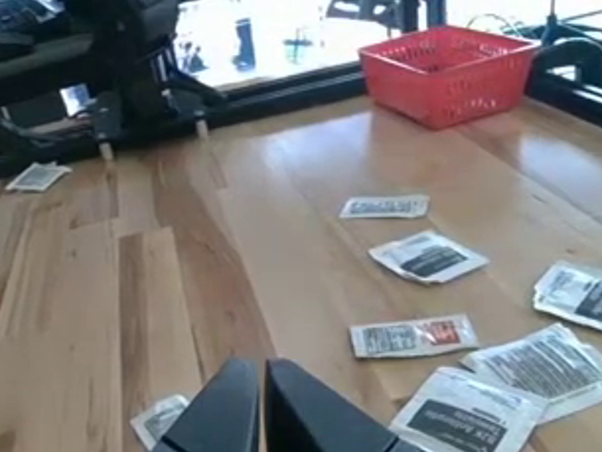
How far is the point at (324, 310) from where the picture was taken? Answer in a sentence.
Its depth is about 38.1 centimeters.

How far is the point at (601, 200) from where the picture was taken? Answer in a sentence.
Its depth is about 46.2 centimeters.

How far is the point at (40, 443) from where the picture was taken? Answer in a sentence.
Its depth is about 30.3 centimeters.

How far is the point at (328, 395) from where the picture was taken? Answer in a sentence.
Its depth is about 8.8 centimeters.

How far is the point at (480, 370) from where the picture was taken? Answer in a sentence.
Its depth is about 32.1 centimeters.

How far is the point at (520, 85) from where the picture was taken? Answer in a sentence.
Its depth is about 62.8 centimeters.

